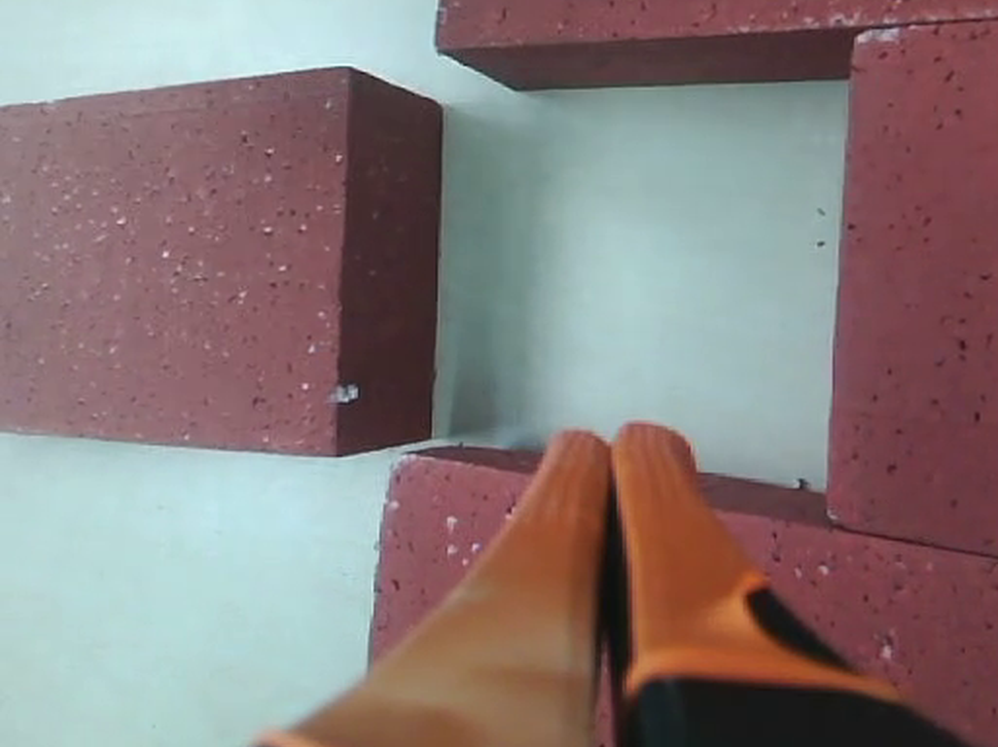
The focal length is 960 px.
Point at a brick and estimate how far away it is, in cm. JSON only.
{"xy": [218, 246], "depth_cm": 30.4}
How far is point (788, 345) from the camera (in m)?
0.277
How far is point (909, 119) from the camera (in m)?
0.226
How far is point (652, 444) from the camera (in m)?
0.110
